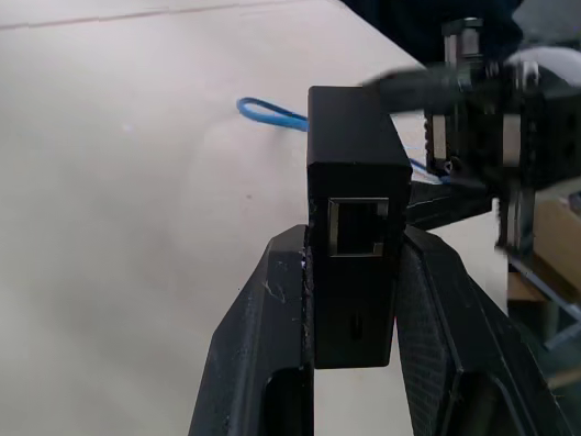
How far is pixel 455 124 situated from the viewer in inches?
6.46

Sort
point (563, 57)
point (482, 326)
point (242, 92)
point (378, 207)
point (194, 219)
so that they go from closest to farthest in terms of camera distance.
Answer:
point (482, 326), point (378, 207), point (563, 57), point (194, 219), point (242, 92)

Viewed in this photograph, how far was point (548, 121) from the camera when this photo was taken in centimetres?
14.0

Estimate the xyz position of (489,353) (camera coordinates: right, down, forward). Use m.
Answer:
(0.028, 0.019, 0.060)

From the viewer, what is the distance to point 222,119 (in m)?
0.29

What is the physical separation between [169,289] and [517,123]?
15.3cm

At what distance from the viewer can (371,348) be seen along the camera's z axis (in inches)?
3.92

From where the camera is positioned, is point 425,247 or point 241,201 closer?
point 425,247

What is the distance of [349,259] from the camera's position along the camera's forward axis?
9.1 centimetres

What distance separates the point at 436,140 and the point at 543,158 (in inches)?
1.80

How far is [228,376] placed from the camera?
62 millimetres

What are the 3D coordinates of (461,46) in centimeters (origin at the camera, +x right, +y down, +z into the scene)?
(6.4, -6.5, 15.7)

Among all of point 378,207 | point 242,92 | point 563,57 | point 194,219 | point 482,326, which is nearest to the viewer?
point 482,326

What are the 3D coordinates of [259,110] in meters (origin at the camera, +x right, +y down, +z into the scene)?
(-0.022, -0.080, 0.319)

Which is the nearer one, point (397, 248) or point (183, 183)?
point (397, 248)

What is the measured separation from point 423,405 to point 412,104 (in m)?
0.10

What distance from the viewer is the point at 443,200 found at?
0.16 m

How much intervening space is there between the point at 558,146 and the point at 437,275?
10.3cm

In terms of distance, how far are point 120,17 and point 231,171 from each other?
15.5 centimetres

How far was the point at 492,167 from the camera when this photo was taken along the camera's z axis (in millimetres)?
158

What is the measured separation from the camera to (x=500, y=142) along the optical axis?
6.00 inches

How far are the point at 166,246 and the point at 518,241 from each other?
0.496ft

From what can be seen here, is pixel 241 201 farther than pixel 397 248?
Yes
